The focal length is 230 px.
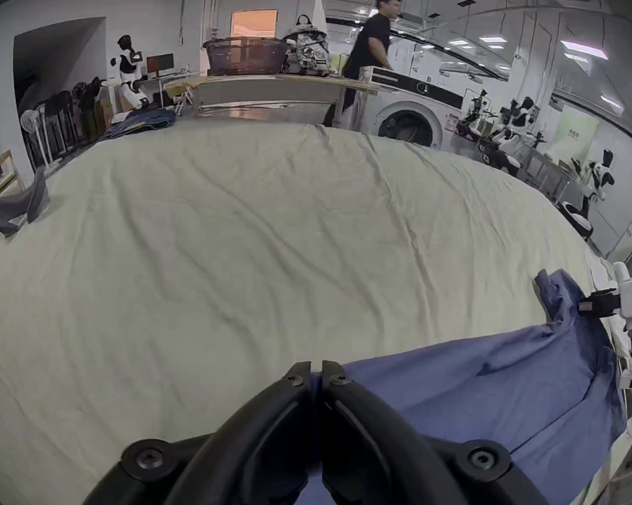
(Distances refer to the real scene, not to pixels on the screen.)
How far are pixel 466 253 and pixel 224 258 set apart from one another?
1.169 ft

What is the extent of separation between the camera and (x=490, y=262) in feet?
1.06

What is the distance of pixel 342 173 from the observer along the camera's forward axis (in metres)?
0.45

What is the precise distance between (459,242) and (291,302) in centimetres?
29.9

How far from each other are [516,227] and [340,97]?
109.5 cm

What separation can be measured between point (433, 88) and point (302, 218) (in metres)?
1.31

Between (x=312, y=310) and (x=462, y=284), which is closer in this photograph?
(x=312, y=310)

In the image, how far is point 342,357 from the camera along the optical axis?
0.643 ft

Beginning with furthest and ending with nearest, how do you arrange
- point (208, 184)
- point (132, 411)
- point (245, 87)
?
1. point (245, 87)
2. point (208, 184)
3. point (132, 411)

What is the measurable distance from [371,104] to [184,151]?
3.575 feet

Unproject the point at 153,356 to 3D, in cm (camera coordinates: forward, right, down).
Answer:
(16.2, -14.6, 9.3)

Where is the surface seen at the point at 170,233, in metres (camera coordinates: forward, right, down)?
(0.268, -0.190, -0.027)

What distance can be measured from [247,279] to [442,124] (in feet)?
4.83

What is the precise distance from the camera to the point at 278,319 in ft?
0.70

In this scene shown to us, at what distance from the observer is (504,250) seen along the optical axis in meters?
0.36

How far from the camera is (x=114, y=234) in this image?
249mm

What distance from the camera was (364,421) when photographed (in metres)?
0.07

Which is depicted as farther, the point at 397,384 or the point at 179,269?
the point at 179,269

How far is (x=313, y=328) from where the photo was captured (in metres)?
0.21

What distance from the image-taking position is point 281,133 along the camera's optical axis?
61.6 cm

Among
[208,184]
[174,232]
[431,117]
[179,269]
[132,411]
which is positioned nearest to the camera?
[132,411]

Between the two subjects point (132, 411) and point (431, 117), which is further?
point (431, 117)

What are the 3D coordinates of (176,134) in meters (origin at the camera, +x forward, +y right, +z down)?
(0.555, -0.411, -0.356)
